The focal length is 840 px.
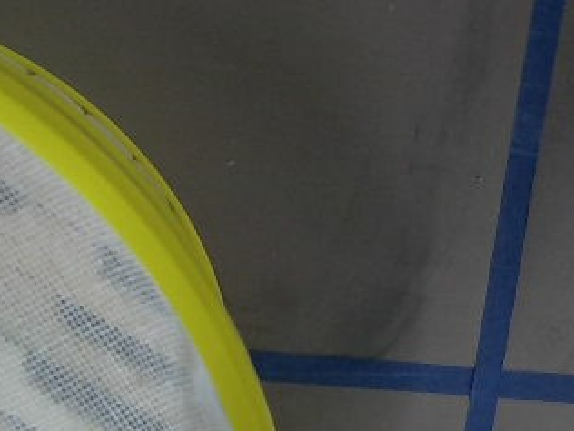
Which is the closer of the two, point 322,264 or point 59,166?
point 59,166

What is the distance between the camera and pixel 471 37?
0.884 feet

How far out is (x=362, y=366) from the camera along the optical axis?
0.277m

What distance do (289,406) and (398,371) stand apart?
0.038m

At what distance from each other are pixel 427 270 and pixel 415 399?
4.4 centimetres

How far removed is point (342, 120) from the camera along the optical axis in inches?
10.45

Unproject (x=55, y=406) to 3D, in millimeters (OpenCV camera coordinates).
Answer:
(-49, 40, 173)

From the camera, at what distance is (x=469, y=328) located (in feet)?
0.924

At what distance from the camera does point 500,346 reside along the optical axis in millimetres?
285

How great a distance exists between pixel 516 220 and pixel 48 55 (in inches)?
6.12

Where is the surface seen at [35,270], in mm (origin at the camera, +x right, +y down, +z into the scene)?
(-51, 11, 168)

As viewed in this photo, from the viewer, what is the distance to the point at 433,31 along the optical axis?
267mm

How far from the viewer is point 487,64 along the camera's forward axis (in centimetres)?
27.1

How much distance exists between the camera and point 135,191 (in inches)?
5.38

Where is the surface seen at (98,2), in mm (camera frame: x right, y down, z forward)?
(-55, -62, 248)

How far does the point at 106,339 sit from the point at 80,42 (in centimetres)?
11.0

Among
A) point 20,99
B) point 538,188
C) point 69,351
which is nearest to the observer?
point 20,99

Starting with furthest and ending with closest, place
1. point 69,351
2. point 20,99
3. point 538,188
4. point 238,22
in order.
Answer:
point 538,188, point 238,22, point 69,351, point 20,99

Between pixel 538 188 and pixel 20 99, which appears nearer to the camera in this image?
pixel 20 99

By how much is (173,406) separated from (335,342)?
10.6 cm

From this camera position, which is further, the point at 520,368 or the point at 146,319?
the point at 520,368

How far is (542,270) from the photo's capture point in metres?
0.284
